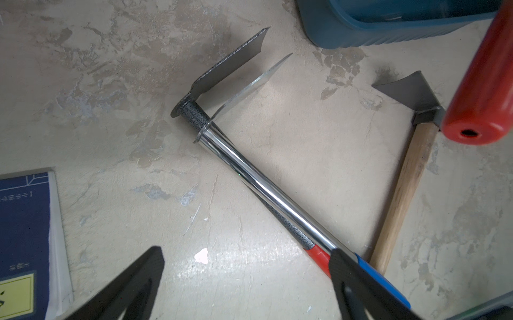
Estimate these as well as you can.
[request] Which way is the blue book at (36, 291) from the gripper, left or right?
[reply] left
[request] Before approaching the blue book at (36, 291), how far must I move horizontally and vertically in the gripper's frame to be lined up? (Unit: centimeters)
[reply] left 18.8, down 8.4
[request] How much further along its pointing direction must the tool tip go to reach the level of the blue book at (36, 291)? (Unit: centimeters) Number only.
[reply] 2.8
